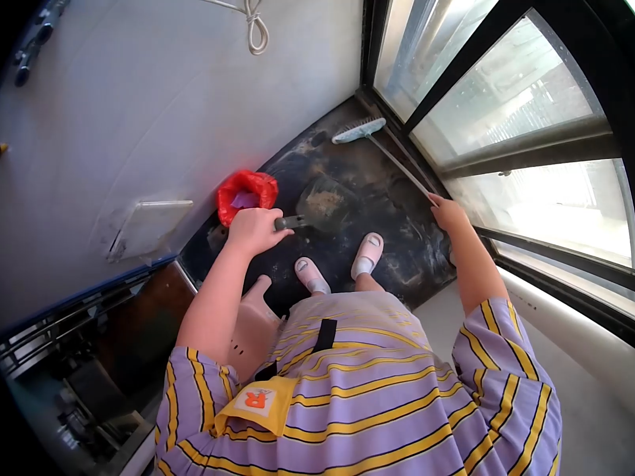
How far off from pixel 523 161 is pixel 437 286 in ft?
3.464

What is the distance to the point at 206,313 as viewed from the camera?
0.335m

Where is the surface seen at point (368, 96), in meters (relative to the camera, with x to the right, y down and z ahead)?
(0.236, -0.702, 1.051)

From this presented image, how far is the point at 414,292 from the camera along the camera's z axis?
4.359 ft

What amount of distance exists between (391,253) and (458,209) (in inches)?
33.24

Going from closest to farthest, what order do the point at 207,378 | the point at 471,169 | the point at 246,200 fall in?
the point at 207,378, the point at 471,169, the point at 246,200

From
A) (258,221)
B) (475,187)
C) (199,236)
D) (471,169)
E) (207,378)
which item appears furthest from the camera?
(199,236)

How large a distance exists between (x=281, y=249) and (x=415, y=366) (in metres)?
1.245

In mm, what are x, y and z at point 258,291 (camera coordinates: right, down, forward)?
(-325, 290, 1288)

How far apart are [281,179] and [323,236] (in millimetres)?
412

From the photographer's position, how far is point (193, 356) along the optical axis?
28.2cm

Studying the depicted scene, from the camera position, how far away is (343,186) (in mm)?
1274

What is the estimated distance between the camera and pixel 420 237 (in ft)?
4.208

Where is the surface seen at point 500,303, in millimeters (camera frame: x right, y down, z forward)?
(285, 110, 300)

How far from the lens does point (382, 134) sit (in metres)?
1.155

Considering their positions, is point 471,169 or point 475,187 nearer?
point 471,169

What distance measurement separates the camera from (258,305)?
119.4 centimetres

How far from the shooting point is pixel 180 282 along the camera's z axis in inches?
61.62

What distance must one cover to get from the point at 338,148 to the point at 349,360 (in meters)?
1.154

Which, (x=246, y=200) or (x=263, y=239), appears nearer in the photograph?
(x=263, y=239)

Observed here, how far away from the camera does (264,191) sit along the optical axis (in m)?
1.079

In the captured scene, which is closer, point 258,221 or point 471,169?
point 258,221

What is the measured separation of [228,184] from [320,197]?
19.16 inches
